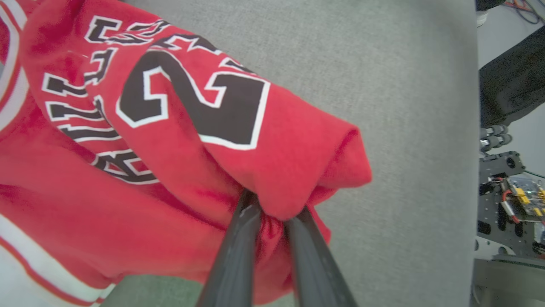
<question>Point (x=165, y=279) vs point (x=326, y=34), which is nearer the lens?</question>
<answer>point (x=165, y=279)</answer>
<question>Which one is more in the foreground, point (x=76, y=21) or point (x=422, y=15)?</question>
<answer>point (x=76, y=21)</answer>
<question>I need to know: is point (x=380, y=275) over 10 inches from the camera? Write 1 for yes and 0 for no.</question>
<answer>0</answer>
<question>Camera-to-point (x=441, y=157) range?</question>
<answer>8.1 inches</answer>
